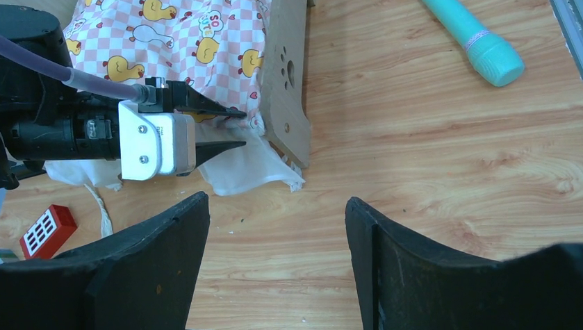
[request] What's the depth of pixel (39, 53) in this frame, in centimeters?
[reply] Looks like 19.7 centimeters.
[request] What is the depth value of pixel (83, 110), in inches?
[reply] It's roughly 9.4 inches from the lens.
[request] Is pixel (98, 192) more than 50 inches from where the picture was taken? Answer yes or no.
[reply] no
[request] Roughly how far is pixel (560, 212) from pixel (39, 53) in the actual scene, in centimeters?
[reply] The distance is about 50.4 centimeters.
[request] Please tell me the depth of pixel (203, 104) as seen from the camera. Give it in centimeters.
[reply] Depth: 28.6 centimeters.
